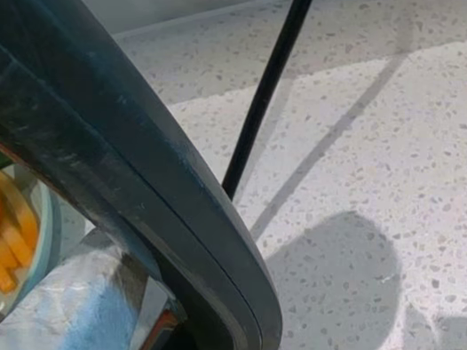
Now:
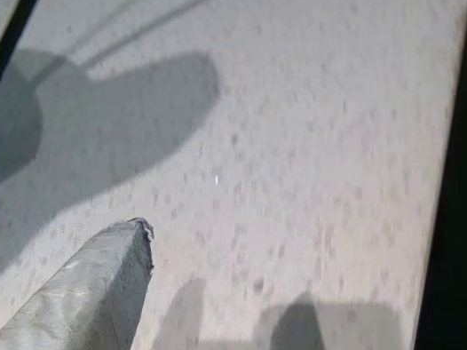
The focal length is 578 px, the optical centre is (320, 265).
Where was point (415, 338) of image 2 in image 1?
out of view
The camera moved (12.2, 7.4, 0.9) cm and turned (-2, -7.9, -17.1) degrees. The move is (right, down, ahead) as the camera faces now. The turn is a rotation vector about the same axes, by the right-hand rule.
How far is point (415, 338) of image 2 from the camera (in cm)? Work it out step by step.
Match in image 1: out of view, so can't triangulate
Estimated depth ≈ 19.6 cm
